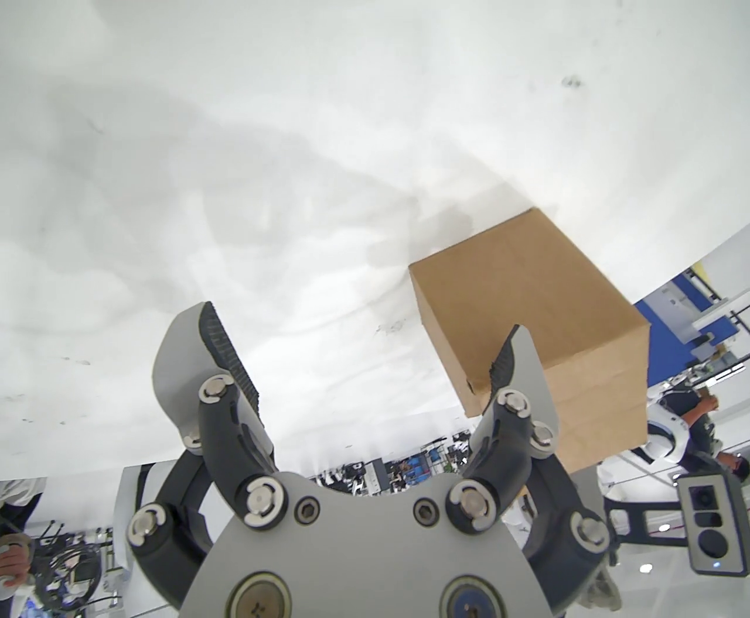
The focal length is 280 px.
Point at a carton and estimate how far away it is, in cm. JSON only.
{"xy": [526, 299], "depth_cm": 13.3}
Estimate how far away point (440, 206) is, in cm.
13.4
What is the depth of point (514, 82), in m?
0.095
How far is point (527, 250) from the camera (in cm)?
14.5
